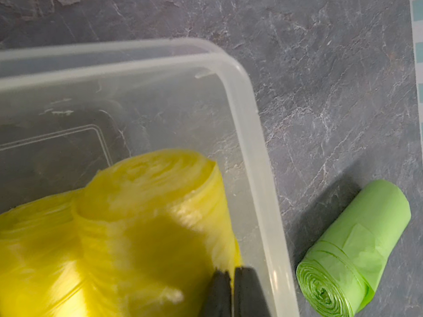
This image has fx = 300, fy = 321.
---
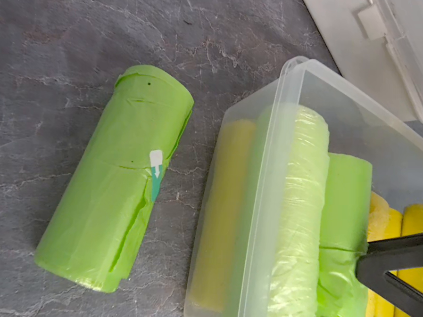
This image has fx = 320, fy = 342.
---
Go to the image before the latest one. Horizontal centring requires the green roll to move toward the left.
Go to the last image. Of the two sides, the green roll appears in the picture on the left.
